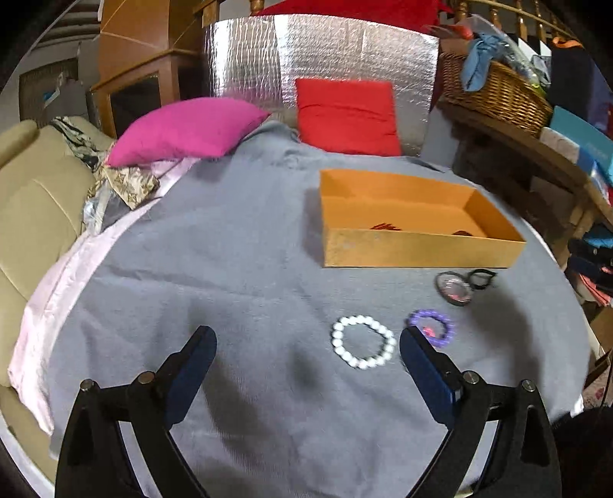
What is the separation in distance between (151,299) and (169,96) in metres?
0.811

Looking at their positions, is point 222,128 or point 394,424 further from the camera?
point 222,128

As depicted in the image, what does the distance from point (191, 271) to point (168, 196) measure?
29.5 cm

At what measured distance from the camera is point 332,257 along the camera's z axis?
0.300 meters

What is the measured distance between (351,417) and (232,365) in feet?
0.414

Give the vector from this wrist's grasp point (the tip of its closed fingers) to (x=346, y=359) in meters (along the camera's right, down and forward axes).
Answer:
(0.041, 0.061, 0.088)

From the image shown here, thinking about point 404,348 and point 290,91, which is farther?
point 290,91

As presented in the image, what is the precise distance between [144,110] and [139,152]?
0.460m

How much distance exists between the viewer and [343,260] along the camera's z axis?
30.4 cm

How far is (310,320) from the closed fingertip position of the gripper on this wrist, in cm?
12.8

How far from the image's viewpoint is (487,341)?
219mm

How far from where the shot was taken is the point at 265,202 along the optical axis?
0.443m

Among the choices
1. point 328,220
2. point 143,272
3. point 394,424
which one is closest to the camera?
point 394,424

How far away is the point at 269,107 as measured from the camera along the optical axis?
86.4cm

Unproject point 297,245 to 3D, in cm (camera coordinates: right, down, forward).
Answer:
(-1.2, -2.5, 35.0)

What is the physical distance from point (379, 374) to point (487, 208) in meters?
0.423

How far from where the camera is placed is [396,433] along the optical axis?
16.3cm

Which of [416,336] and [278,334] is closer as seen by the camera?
[416,336]

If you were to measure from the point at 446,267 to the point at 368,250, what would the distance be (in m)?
0.138

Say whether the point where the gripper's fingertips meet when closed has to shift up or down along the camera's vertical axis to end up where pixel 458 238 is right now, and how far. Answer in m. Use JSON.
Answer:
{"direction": "up", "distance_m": 0.068}

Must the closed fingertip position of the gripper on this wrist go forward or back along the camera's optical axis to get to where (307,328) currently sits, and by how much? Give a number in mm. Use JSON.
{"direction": "forward", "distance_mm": 117}

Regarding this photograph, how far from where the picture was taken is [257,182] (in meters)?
0.504

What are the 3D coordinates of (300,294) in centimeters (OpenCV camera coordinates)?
(-0.7, 3.9, 28.2)

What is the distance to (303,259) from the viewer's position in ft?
1.077

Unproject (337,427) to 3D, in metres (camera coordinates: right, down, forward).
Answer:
(0.028, 0.148, 0.172)

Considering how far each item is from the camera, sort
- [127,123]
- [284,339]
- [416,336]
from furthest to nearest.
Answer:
1. [127,123]
2. [284,339]
3. [416,336]

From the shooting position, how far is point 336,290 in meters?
0.288
